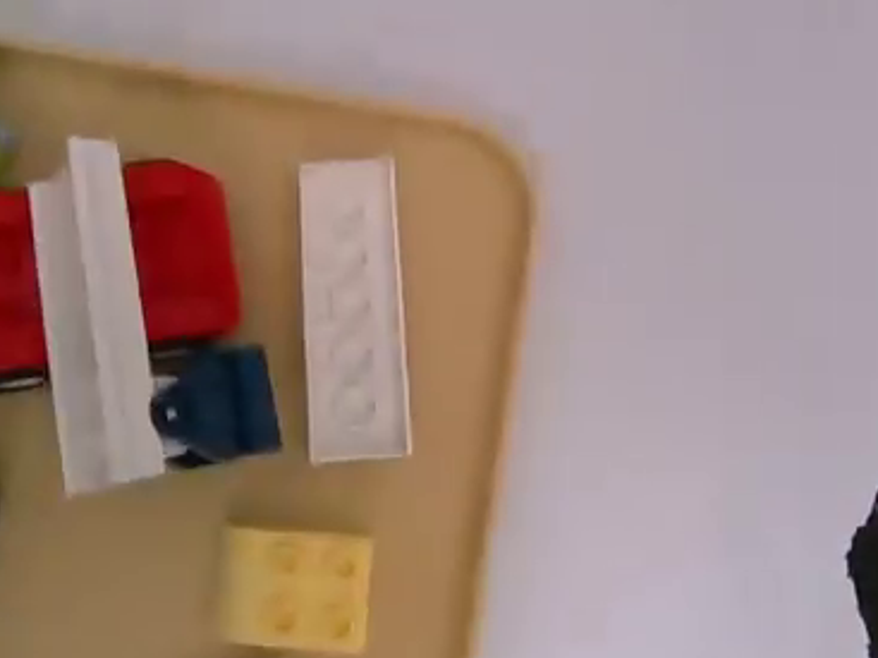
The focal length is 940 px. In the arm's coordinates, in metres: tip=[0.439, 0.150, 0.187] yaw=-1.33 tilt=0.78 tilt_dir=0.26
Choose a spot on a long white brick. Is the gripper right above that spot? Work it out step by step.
Long white brick: pixel (355, 307)
Going straight down, the gripper lands at: (416, 515)
Offset right in the image ≈ -0.018 m
Offset up in the image ≈ 0.064 m
Image right, in the arm's axes = (cos(yaw), sin(yaw)) = (cos(-1.33), sin(-1.33)) = (0.238, -0.971)
Image up, in the arm's axes = (-sin(yaw), cos(yaw)) = (0.971, 0.238)
Move = offset right × image right + offset up × image up = -0.018 × (0.238, -0.971) + 0.064 × (0.971, 0.238) = (0.058, 0.033) m
New position = tip + move = (0.439, 0.150) + (0.058, 0.033) = (0.497, 0.183) m
Length of the move = √(0.058² + 0.033²) = 0.067 m
Lined up (within 0.02 m)? 0.067 ≥ 0.02, so no
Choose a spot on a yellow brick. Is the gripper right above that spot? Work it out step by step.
Yellow brick: pixel (300, 587)
Going straight down, the gripper lands at: (416, 515)
Offset right in the image ≈ -0.034 m
Offset up in the image ≈ -0.021 m
Image right, in the arm's axes = (cos(yaw), sin(yaw)) = (cos(-1.33), sin(-1.33)) = (0.238, -0.971)
Image up, in the arm's axes = (-sin(yaw), cos(yaw)) = (0.971, 0.238)
Move = offset right × image right + offset up × image up = -0.034 × (0.238, -0.971) + (-0.021) × (0.971, 0.238) = (-0.028, 0.028) m
New position = tip + move = (0.439, 0.150) + (-0.028, 0.028) = (0.411, 0.178) m
Length of the move = √((-0.028)² + 0.028²) = 0.040 m
Lined up (within 0.02 m)? 0.040 ≥ 0.02, so no
